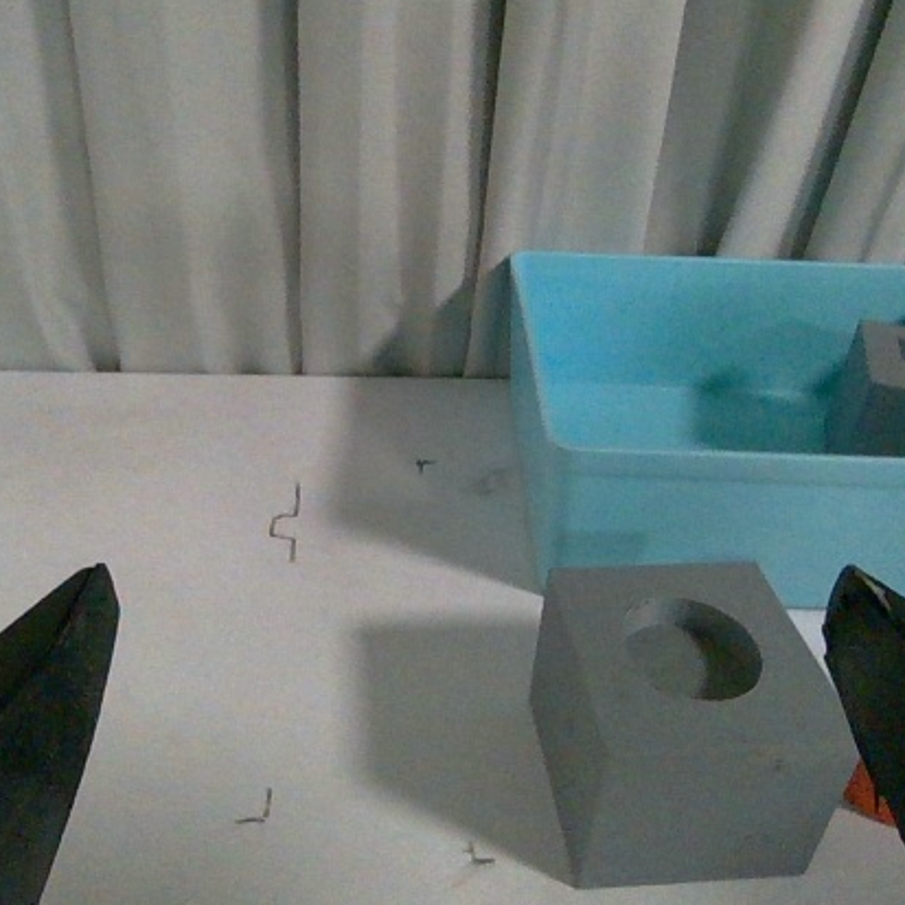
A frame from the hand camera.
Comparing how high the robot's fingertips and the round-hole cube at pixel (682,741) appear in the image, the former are higher.
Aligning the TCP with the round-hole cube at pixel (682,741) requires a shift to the right.
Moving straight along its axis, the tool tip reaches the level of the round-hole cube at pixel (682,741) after 12 cm.
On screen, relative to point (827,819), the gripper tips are higher.
